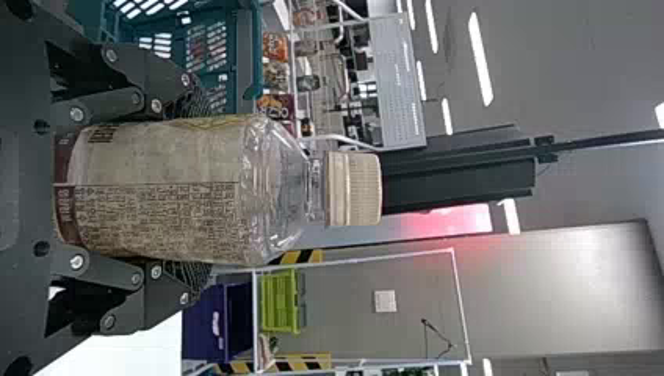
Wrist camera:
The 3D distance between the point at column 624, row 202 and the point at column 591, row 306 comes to 0.7 m.
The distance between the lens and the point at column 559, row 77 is 2.7 m.
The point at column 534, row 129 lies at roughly 3.2 m from the camera.
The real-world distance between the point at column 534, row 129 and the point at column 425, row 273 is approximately 2.0 m.
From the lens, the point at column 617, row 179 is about 2.1 m away.
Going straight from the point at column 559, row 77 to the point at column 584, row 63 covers 0.3 m.
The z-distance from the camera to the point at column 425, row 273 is 2.1 m.
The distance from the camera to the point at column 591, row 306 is 1.9 m.
